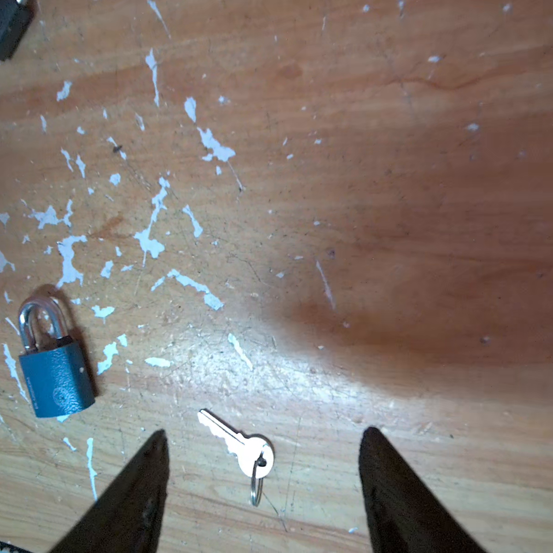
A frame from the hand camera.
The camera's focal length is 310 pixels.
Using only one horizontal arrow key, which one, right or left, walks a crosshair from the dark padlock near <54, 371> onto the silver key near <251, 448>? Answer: Right.
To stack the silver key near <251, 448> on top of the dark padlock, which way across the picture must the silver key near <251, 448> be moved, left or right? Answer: Left.
